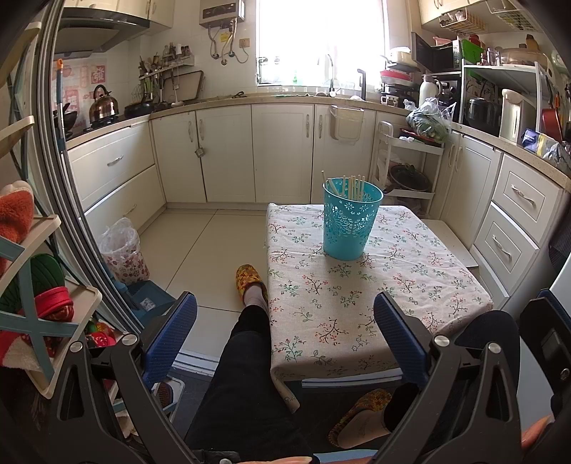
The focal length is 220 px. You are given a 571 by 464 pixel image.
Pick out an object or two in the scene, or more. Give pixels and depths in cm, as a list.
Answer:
- white trolley (413, 194): 108.0 cm
- lined bin (125, 252): 80.5 cm
- teal perforated holder (350, 221): 43.0 cm
- floral cloth (410, 278): 43.3 cm

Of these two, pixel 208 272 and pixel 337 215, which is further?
pixel 208 272

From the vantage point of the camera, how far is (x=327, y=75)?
4.700 ft

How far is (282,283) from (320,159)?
3.414 ft

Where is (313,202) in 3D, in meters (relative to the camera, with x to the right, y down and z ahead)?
(0.202, -0.201, 1.459)

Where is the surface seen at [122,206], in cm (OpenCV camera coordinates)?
(-96.8, -15.8, 105.5)

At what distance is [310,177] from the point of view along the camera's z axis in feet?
4.461

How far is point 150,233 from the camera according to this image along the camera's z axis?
132.1cm

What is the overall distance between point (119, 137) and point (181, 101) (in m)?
0.712

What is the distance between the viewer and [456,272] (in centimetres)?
42.0

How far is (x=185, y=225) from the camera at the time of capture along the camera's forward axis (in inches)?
55.47

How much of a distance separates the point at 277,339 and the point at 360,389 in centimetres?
50.4

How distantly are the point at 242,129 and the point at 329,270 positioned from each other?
1.084m

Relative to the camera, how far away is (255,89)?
1.509 meters

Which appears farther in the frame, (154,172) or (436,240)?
(154,172)

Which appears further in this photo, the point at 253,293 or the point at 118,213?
the point at 118,213

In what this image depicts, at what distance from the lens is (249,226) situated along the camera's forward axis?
1.389 m

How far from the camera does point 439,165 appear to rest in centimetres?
98.0
